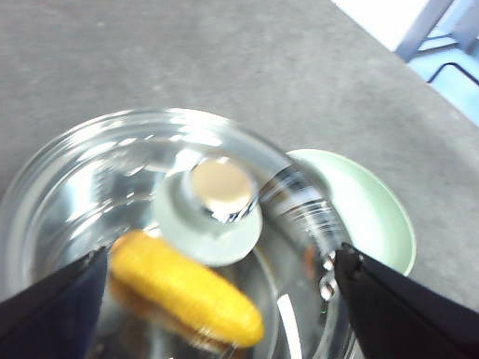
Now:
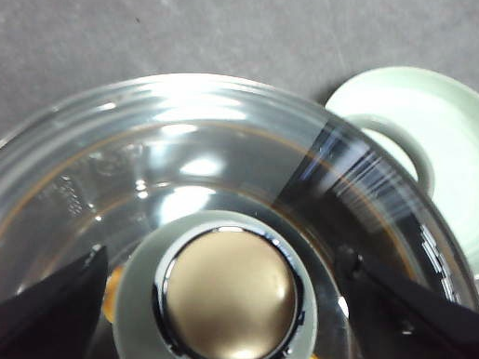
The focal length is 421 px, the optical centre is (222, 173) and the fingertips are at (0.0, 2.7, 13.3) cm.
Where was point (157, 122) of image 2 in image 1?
[169, 138]
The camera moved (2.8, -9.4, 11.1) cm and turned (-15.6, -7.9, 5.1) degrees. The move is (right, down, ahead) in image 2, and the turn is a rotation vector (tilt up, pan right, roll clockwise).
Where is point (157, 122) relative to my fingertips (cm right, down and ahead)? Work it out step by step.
In image 1: (169, 138)
Lens distortion: small
Without the rotation = (169, 138) rotated by (15.6, 7.9, -5.1) degrees = (218, 20)
Disparity in y = 20 - 122 = -102 px
Pixels from centre = 20 - 173 = -153 px
Depth = (focal length * move down - pixels from centre * move ahead) / disparity = (421 * (-9.4) - (-153) * 11.1) / (-102) = (-3957.4 - (-1698.3)) / (-102) = -2259.1 / (-102) = 22.1 cm
Right of the camera = (x - centre x) * depth / focal length = (157 - 222) * 22.1 / 421 = -3.4 cm
Down from the camera = (y - centre y) * depth / focal length = (122 - 173) * 22.1 / 421 = -2.7 cm
From the fingertips = (right, down, depth) - fingertips = (-3.4, -2.7, 22.1) - (0.0, 2.7, 13.3) = (-3.4, -5.4, 8.8) cm
If I closed now, would that point be between the fingertips? no
